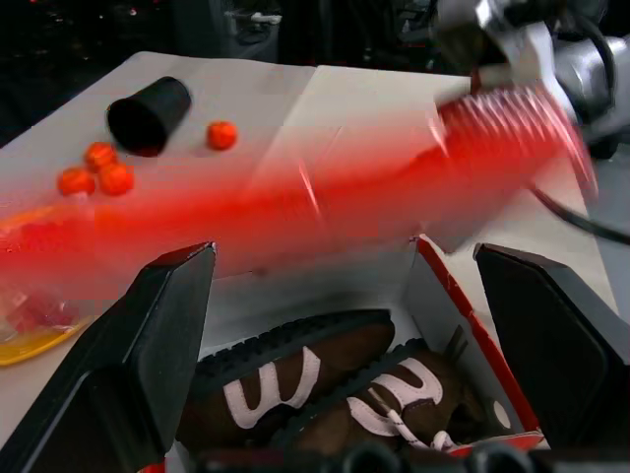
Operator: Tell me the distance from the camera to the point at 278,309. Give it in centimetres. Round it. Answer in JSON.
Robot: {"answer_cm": 31}
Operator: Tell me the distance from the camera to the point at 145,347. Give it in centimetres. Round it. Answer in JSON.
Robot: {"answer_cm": 6}
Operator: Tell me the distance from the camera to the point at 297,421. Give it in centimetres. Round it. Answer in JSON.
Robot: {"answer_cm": 22}
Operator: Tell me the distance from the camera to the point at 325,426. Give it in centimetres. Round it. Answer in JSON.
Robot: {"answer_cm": 21}
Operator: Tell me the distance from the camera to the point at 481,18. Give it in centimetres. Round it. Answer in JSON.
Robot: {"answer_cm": 22}
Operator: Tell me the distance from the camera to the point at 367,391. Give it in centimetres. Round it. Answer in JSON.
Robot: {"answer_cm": 23}
